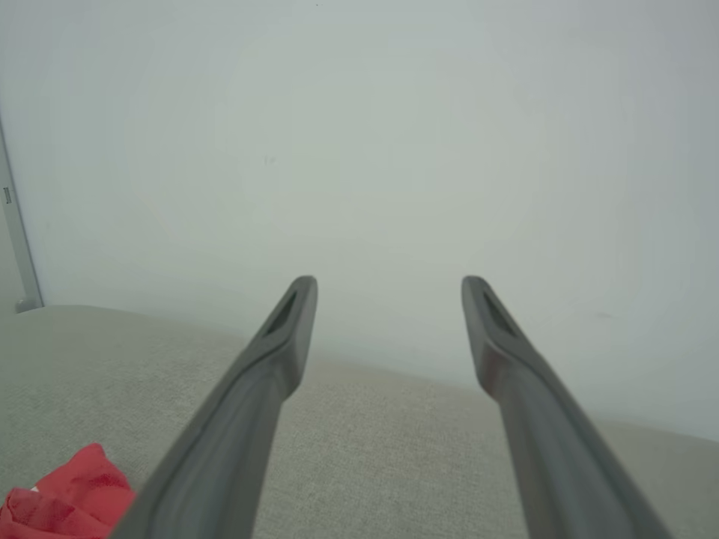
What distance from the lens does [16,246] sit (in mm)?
933

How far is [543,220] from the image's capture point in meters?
0.500

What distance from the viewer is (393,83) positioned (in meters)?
0.526

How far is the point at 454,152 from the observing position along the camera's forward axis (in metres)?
0.520

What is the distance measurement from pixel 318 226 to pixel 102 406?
0.379 metres

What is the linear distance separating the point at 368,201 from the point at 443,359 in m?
0.293

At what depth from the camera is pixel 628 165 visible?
445 millimetres

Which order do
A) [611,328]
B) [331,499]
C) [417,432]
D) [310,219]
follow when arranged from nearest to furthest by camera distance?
[331,499], [417,432], [611,328], [310,219]

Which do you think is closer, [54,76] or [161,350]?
[161,350]

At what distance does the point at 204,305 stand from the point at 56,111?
519 millimetres

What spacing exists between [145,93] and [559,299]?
2.631 ft

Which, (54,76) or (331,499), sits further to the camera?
(54,76)

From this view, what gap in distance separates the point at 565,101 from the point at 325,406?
1.579 feet

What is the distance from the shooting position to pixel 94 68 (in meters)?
0.718

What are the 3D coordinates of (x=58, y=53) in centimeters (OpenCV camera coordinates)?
(-60.7, -43.5, 74.1)

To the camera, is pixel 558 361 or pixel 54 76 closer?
pixel 558 361

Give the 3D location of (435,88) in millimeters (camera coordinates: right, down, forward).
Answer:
(107, -257, 507)

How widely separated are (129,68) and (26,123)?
35.7cm

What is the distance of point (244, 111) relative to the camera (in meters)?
0.626

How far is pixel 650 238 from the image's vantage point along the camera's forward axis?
45.6cm

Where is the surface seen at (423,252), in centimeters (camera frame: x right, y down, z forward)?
(10.2, -2.8, 57.7)

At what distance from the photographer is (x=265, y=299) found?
0.712 metres

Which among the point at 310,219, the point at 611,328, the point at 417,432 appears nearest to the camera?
the point at 417,432
